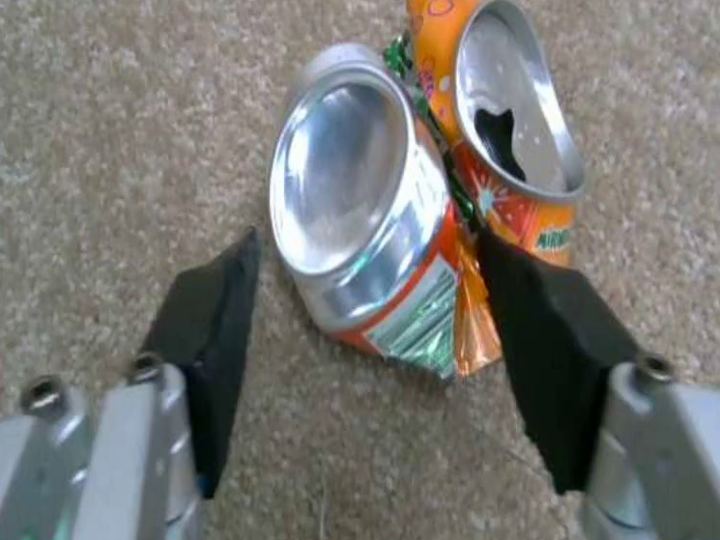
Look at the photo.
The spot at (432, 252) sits 134 millimeters from the camera.
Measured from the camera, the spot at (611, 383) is 80 millimeters away.
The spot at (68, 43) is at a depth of 190 millimeters.
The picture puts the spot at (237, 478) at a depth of 145 millimeters.
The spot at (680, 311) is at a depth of 153 millimeters.
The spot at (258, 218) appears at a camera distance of 167 millimeters.
